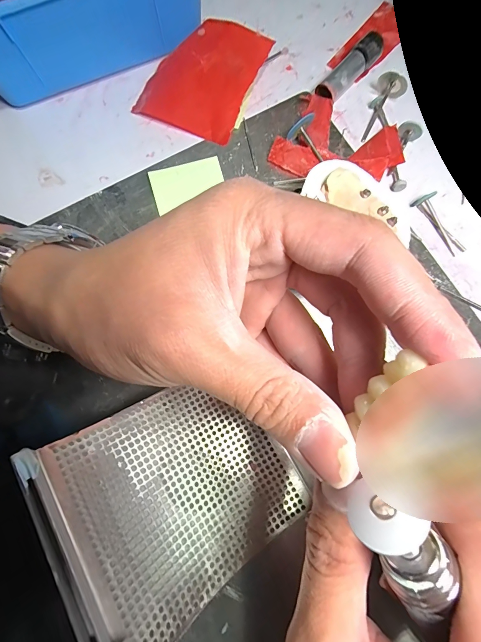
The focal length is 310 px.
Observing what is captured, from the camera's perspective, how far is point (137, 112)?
0.229 meters

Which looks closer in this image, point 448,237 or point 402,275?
point 402,275

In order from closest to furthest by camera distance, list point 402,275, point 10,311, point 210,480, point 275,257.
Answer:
point 402,275
point 275,257
point 10,311
point 210,480

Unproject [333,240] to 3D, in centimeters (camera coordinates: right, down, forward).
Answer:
(2.4, -2.1, 8.0)

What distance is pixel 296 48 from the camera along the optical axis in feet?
0.797

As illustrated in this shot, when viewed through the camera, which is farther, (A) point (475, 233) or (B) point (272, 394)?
(A) point (475, 233)

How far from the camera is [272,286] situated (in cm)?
11.3

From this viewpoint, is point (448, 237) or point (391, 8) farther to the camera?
point (391, 8)

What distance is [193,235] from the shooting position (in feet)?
0.303

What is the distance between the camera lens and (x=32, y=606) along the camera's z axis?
0.294 meters

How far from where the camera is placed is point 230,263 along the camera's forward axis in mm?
93

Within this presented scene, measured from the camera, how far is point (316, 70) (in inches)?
9.43

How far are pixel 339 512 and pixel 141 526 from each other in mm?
106

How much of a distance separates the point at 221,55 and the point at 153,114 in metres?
0.063

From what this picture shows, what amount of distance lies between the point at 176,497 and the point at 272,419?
111 millimetres

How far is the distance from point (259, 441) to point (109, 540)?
0.296 ft

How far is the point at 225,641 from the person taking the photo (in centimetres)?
16.4

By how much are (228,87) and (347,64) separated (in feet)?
0.288

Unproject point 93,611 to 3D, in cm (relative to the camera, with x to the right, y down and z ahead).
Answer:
(-5.6, 11.0, 11.6)

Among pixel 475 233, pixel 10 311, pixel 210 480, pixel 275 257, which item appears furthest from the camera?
pixel 475 233

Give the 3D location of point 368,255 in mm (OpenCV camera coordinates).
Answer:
(31, -16, 75)

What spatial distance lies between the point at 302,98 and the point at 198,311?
0.227 m

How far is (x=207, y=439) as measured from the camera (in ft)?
0.601
